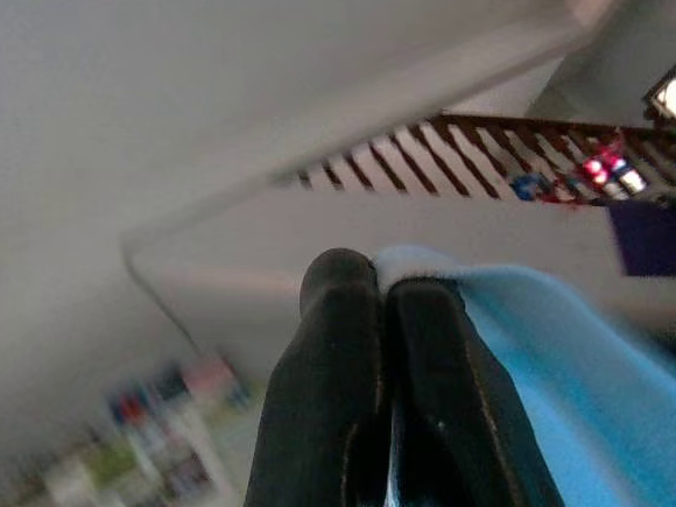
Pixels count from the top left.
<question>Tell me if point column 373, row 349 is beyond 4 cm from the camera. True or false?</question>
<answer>true</answer>
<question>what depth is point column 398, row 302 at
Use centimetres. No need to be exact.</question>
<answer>It's about 7 cm away.</answer>
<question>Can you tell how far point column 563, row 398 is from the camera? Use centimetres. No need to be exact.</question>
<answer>8 cm, roughly.</answer>
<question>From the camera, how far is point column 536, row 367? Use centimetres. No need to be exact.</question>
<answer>Estimated at 8 cm.</answer>
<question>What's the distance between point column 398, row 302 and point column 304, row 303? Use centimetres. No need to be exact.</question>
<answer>Roughly 2 cm in a straight line.</answer>
